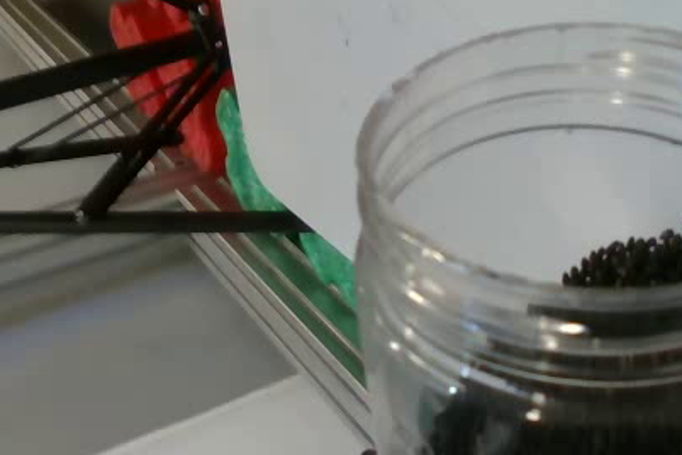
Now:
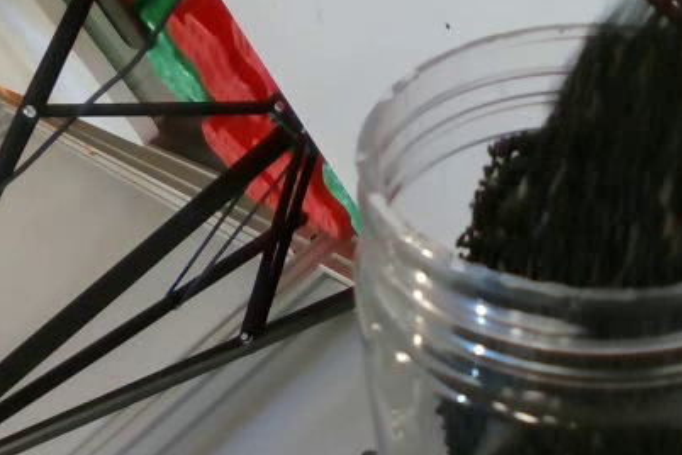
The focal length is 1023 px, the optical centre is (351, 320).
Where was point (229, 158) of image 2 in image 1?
[123, 42]
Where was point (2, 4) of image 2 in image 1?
out of view
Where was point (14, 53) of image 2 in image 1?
out of view
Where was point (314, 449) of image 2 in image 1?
[97, 363]
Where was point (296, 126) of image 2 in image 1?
[213, 36]
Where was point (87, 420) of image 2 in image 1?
out of view
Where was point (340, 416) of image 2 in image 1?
[136, 342]
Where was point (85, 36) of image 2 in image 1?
out of view
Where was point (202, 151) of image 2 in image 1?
[97, 37]
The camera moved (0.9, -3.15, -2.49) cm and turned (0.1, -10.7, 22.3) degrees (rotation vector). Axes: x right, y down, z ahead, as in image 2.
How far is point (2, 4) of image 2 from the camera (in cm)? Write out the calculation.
Match in image 1: out of view, so can't triangulate
Estimated depth ≈ 137.9 cm
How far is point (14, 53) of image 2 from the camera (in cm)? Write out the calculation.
Match in image 1: out of view, so can't triangulate
Estimated depth ≈ 160.1 cm
